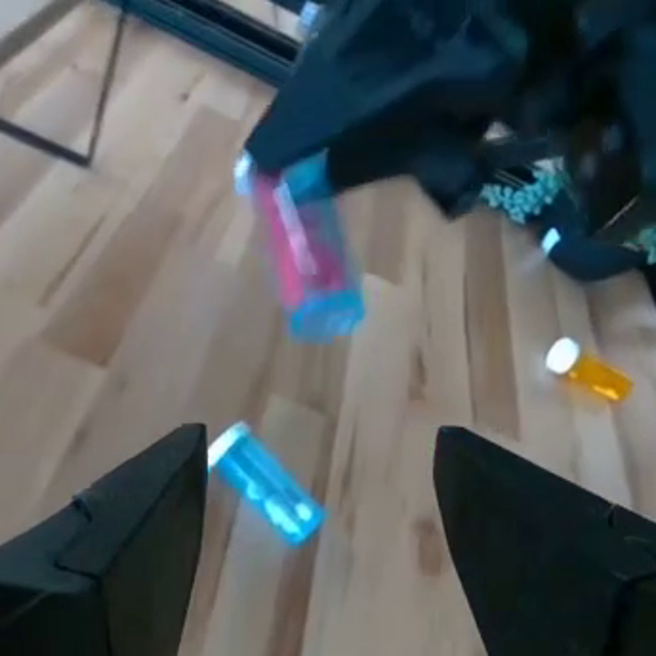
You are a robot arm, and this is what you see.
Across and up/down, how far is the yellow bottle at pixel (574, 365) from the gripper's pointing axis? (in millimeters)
217 millimeters to the right, 118 millimeters down
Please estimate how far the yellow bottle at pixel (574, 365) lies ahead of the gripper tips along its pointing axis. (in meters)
0.344 meters
